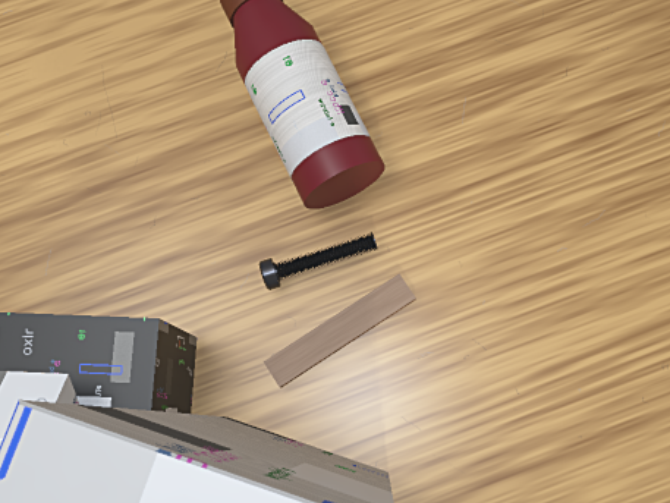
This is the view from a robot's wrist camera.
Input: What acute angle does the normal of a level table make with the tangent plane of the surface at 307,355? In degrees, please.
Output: 89
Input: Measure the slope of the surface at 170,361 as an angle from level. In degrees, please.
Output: 90
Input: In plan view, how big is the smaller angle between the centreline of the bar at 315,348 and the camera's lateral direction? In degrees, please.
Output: 33
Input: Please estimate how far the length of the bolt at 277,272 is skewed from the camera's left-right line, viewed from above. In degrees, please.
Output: 17
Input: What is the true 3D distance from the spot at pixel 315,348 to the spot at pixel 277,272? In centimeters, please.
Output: 4
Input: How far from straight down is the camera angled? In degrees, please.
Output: 14
